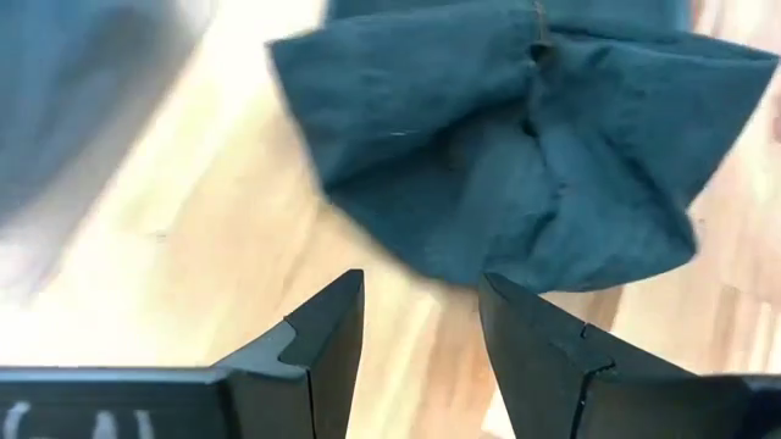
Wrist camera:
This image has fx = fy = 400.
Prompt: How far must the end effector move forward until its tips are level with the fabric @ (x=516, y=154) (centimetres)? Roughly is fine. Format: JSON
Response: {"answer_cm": 9}

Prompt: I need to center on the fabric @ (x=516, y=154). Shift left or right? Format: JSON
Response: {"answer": "right"}

